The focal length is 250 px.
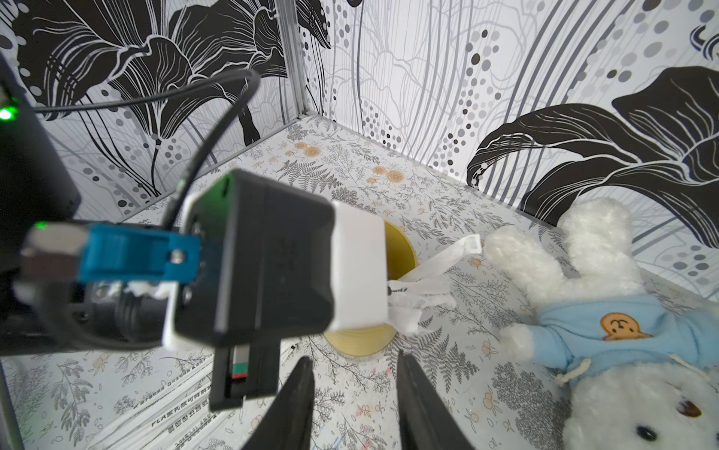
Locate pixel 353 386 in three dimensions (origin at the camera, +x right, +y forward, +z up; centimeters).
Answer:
(-0.3, 32.1, -19.2)

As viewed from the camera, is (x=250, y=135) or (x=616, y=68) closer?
(x=616, y=68)

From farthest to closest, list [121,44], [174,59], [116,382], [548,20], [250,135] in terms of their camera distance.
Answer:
[250,135], [174,59], [121,44], [548,20], [116,382]

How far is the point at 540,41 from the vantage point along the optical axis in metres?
0.38

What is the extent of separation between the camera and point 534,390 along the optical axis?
0.32 metres

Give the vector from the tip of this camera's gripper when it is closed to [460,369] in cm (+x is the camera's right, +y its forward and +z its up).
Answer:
(13.7, 23.6, -12.7)

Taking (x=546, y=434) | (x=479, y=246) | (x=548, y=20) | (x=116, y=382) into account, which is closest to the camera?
(x=479, y=246)

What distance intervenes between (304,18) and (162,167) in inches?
18.56

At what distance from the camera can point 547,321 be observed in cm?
32.9

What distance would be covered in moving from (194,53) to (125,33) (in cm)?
11.2

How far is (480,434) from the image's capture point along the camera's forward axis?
0.29m

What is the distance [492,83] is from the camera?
443 millimetres

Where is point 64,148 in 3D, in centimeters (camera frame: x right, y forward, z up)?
(-51.3, 44.2, 12.5)

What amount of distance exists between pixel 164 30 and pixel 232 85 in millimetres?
154

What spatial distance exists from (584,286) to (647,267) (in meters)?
0.24

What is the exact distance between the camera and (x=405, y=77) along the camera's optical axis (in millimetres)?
537

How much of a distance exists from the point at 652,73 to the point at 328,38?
578mm

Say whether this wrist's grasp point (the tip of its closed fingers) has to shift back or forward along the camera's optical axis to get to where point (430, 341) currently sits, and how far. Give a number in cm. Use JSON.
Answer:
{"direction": "forward", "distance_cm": 25.8}

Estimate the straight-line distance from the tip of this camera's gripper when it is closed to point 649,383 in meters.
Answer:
0.31

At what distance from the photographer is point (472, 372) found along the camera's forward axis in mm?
330

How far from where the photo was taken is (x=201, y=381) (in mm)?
323

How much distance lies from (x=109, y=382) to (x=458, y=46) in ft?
2.32

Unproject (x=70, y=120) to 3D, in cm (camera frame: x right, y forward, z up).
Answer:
(-48.9, 43.0, 16.8)

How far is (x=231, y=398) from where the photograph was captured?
0.10m

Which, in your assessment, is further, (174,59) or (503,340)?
(174,59)

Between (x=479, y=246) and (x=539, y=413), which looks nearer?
(x=479, y=246)

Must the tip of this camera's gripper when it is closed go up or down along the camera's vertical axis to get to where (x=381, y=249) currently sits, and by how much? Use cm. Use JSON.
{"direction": "up", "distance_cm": 4.4}
